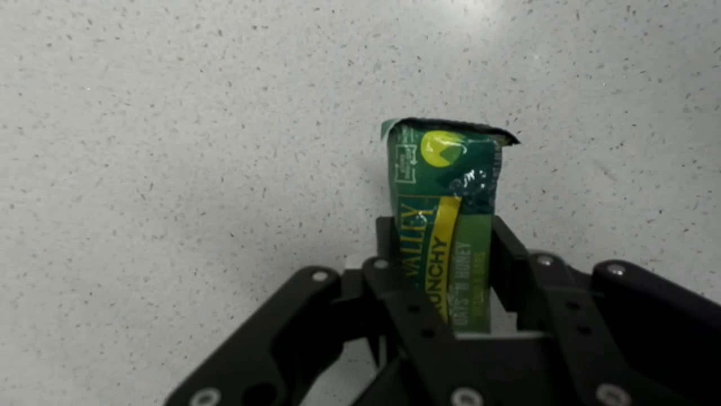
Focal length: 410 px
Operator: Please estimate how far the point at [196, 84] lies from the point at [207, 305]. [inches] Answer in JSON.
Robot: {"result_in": 5.4}
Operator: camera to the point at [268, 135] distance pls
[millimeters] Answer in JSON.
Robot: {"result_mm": 241}
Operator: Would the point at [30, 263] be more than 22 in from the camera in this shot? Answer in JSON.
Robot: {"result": false}
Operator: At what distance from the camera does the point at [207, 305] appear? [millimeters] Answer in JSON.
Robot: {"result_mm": 266}
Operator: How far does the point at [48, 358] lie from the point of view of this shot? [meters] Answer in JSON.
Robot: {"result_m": 0.282}
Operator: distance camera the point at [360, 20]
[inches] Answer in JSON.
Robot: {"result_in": 8.9}
